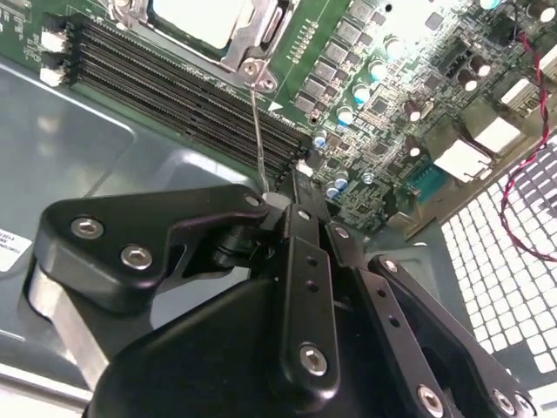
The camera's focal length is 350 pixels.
Question: Find the distance between pixel (244, 37) and the camera. Measure in millimeters. Roughly is fine.
Answer: 170

Question: Estimate the distance from the camera to the cpu at (193, 17). Measure in millimeters. Roughly is fine.
Answer: 166

Question: Please tell me whether pixel (431, 212) or pixel (266, 265) is farther from the camera.
Answer: pixel (431, 212)

Question: Which sits closer to the camera, pixel (20, 333) or pixel (332, 25), in this frame?
Answer: pixel (20, 333)

Question: Estimate how far from the lens pixel (227, 375) is. Measure in millimeters. Roughly is fine.
Answer: 60

Question: Check whether the distance from the camera to pixel (466, 195) is below 100 mm. Return a boolean.
Answer: false

